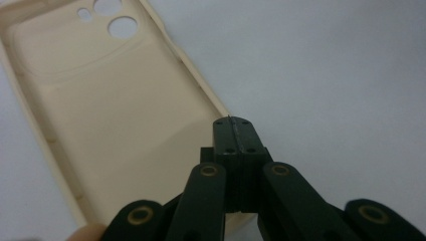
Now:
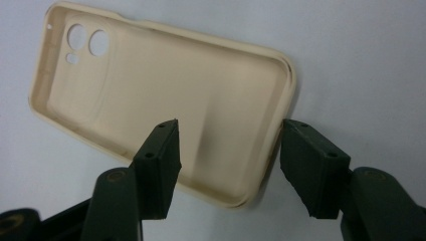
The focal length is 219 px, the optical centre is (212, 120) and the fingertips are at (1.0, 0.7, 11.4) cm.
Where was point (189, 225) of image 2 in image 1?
out of view
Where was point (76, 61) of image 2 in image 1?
[86, 21]
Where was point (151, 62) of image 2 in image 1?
[156, 81]
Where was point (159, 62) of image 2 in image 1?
[163, 87]
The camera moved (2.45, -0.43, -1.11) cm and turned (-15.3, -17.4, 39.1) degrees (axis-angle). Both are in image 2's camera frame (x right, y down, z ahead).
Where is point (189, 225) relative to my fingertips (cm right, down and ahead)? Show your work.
Match in image 1: out of view, so can't triangulate
Depth ≈ 13.3 cm
Right of the camera = (x - centre x) × depth / focal length = (189 - 212) × 13.3 / 219 = -1.4 cm
Down from the camera = (y - centre y) × depth / focal length = (225 - 120) × 13.3 / 219 = 6.4 cm
Offset = (right, down, depth) - fingertips = (-1.4, 6.4, 13.3) - (1.0, 0.7, 11.4) = (-2.4, 5.7, 1.9) cm
Between the fingers? no
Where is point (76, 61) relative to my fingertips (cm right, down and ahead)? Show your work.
Match in image 1: (86, 21)
Lens distortion: small
Corrected for the turn = (86, 21) rotated by (15.3, 17.4, -39.1) degrees = (103, 49)
Parallax in x = 103 - 76 = 27 px
Pixels from centre = 103 - 212 = -109 px
Depth = (focal length × move right - pixels from centre × move ahead) / parallax = (219 × 2.45 - (-109) × (-1.11)) / 27 = (536.55 - 120.99) / 27 = 415.56 / 27 = 15.4 cm
Right of the camera = (x - centre x) × depth / focal length = (76 - 212) × 15.4 / 219 = -9.6 cm
Down from the camera = (y - centre y) × depth / focal length = (61 - 120) × 15.4 / 219 = -4.1 cm
Offset = (right, down, depth) - fingertips = (-9.6, -4.1, 15.4) - (1.0, 0.7, 11.4) = (-10.6, -4.8, 4.0) cm
Between the fingers? no
